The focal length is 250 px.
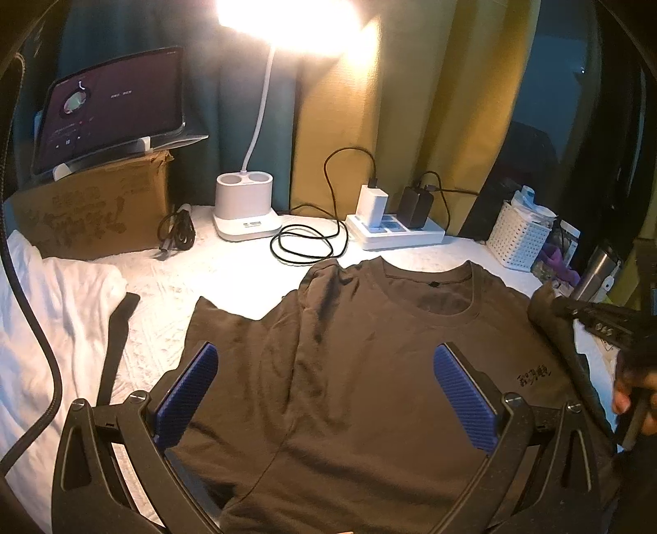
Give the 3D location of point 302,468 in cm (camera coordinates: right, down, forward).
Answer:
(-1.7, 13.9, 13.7)

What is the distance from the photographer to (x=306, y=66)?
10.41 inches

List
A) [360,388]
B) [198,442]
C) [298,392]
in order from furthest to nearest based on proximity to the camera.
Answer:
[360,388], [298,392], [198,442]

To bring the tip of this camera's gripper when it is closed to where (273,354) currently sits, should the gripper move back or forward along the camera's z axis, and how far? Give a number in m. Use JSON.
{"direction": "forward", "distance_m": 0.072}

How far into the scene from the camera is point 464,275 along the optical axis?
0.364 metres

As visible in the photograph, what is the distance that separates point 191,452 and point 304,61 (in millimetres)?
434

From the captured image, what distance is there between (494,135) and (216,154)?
454 millimetres

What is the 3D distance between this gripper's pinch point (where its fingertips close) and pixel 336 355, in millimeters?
108

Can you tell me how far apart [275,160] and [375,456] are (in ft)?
1.316

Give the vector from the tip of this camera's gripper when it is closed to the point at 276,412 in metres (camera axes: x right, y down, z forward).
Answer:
(-0.038, 0.071, 0.035)

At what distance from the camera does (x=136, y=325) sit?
0.201 m

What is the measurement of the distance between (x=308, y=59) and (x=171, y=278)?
13.40 inches

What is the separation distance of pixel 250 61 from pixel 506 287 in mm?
521

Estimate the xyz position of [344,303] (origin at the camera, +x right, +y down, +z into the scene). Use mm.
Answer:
(20, 37, 285)

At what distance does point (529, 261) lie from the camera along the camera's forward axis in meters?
0.416

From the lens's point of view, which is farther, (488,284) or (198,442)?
(488,284)

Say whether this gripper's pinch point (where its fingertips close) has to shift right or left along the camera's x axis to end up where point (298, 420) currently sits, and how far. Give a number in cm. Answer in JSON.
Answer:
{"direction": "left", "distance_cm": 2.1}

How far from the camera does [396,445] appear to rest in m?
0.164

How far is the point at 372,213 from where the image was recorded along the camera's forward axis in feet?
1.254

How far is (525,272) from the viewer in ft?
1.409

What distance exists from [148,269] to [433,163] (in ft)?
1.579

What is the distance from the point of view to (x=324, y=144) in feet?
1.153

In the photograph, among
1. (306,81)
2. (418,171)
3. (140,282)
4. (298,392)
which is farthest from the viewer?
(418,171)

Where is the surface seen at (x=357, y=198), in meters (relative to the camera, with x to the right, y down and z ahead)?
(0.052, -0.122, 0.414)

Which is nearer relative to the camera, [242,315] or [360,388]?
[360,388]

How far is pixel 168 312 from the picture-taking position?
225 mm

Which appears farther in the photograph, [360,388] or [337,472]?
[360,388]
